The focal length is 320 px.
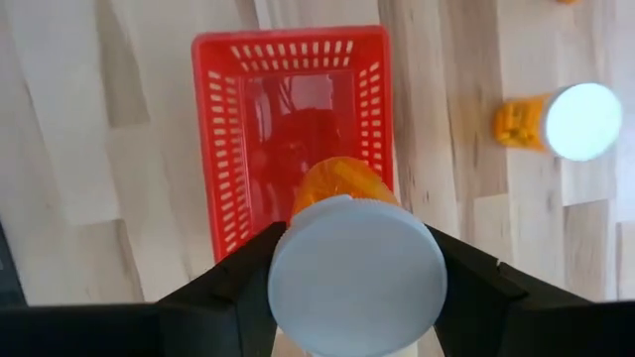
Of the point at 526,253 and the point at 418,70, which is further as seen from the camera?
the point at 526,253

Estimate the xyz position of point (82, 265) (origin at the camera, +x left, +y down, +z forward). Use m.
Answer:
(0.195, 0.070, 0.257)

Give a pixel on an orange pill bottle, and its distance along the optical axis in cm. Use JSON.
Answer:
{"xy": [341, 223], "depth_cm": 7.4}

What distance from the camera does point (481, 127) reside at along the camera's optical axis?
24.9 centimetres

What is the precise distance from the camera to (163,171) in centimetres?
24.7

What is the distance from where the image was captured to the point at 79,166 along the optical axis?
244 mm

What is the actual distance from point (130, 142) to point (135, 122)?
1.6 cm

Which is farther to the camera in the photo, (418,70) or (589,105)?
(418,70)

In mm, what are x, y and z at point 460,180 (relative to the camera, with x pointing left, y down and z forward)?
(-109, 2, 255)

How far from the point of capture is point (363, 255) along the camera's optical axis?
76 mm

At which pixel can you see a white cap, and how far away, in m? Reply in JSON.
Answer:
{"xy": [561, 121], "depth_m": 0.184}

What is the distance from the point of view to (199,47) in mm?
180

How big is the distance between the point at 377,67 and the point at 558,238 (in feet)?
0.698

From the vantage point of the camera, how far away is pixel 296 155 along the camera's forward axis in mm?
246

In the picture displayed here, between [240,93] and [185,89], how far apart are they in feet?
0.137

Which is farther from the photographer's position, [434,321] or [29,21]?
[29,21]

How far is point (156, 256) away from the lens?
0.845ft

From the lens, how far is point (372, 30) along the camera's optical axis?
179mm

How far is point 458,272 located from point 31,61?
30.9 cm

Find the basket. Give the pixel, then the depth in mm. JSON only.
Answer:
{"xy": [212, 149], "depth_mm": 193}
